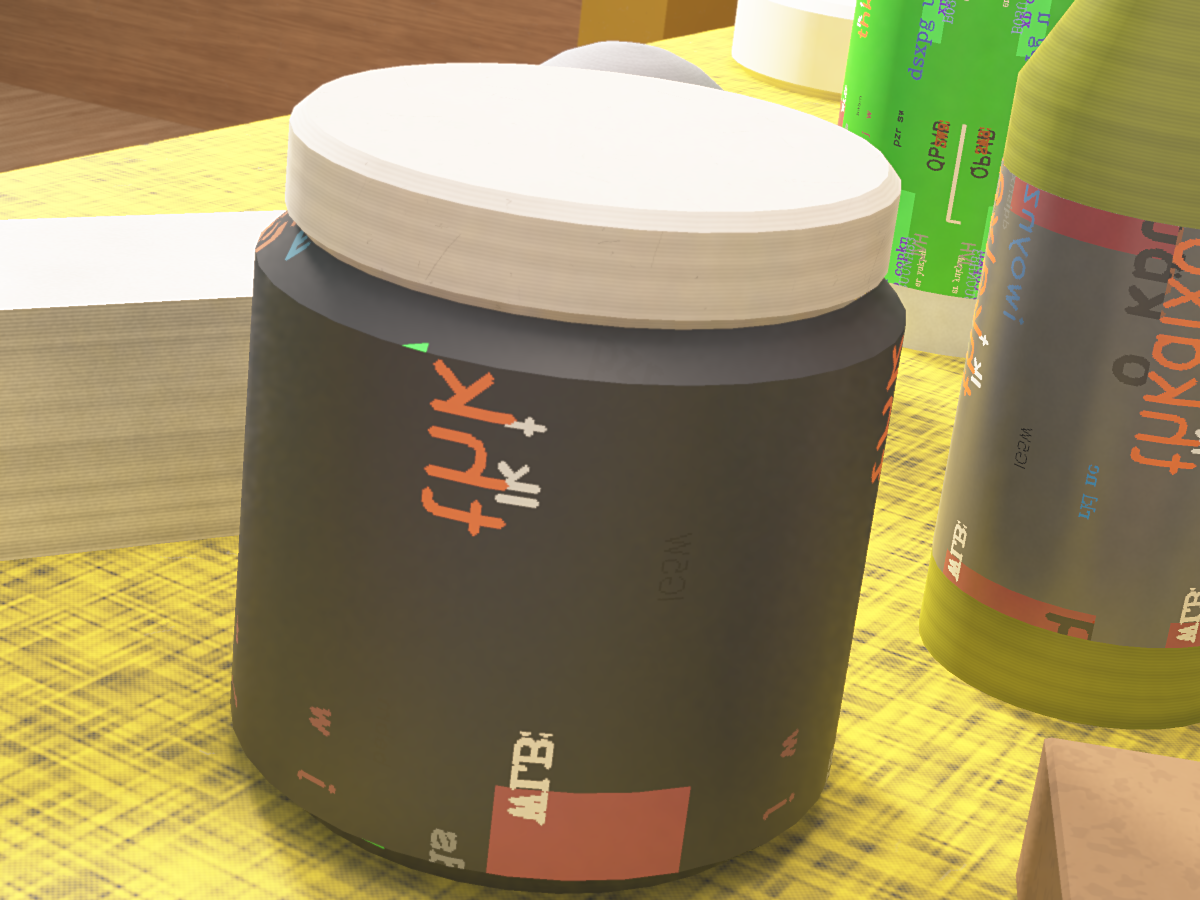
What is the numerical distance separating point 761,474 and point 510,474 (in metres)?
0.032

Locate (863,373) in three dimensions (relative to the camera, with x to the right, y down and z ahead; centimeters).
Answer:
(3.4, -1.0, 27.8)

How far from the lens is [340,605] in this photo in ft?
0.918

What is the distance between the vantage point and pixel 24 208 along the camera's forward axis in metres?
0.560

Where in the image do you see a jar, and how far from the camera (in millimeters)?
(560,468), 263 millimeters

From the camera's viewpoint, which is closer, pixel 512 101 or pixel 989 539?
pixel 512 101

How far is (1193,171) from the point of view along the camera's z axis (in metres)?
0.322

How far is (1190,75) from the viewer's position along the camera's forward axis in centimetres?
32.2

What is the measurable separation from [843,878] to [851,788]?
2.6cm

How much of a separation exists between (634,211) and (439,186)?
0.078ft

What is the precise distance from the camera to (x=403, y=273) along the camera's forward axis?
265mm

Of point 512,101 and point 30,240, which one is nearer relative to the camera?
point 512,101

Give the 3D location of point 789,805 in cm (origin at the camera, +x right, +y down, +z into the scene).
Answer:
(2.6, 4.9, 30.1)

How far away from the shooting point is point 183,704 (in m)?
0.329

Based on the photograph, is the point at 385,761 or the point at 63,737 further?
the point at 63,737

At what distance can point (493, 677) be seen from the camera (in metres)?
0.274

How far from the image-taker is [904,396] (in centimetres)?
49.9

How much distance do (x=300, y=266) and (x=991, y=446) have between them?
12.8 cm
